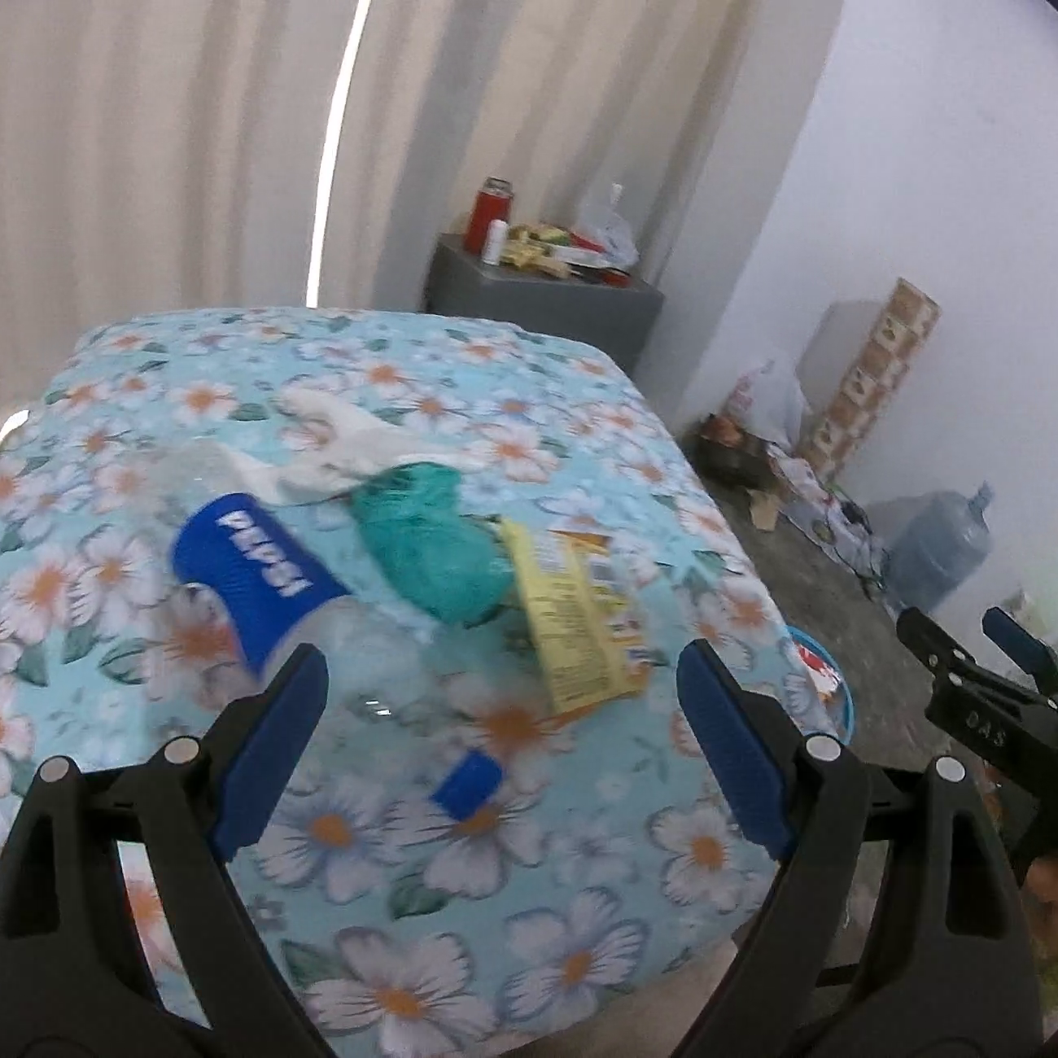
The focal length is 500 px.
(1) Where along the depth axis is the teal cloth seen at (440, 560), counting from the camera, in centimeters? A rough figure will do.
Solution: 24 centimeters
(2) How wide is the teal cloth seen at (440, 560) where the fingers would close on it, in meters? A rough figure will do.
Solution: 0.06 meters
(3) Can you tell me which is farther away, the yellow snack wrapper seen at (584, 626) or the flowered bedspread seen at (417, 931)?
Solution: the yellow snack wrapper
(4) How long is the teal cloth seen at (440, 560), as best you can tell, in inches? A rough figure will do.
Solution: 4 inches
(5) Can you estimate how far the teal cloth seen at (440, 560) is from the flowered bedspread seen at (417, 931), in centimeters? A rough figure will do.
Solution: 17 centimeters
